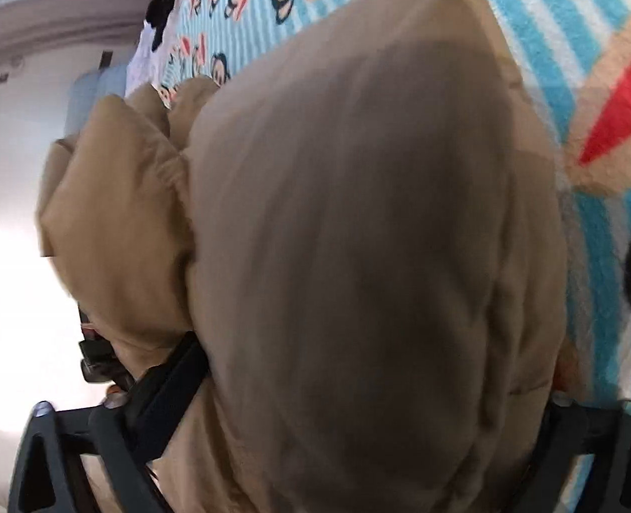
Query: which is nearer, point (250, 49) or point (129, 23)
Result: point (250, 49)
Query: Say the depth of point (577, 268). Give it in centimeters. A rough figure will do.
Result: 6 centimeters
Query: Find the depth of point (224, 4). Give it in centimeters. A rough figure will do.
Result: 24 centimeters
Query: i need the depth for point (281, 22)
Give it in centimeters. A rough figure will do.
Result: 16 centimeters
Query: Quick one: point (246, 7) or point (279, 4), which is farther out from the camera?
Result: point (246, 7)
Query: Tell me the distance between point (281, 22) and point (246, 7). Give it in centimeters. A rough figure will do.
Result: 9 centimeters
